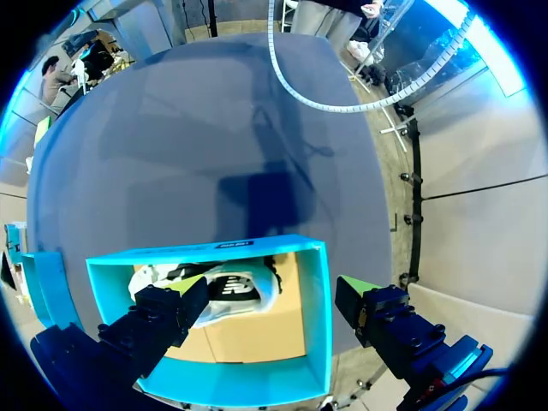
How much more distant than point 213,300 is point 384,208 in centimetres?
It's 12.0 cm farther away.
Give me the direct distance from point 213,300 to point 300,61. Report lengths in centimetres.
Estimated: 60.4 cm.
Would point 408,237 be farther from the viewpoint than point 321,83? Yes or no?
Yes
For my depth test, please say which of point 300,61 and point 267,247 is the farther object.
Point 300,61 is deeper.
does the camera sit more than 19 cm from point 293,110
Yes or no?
Yes
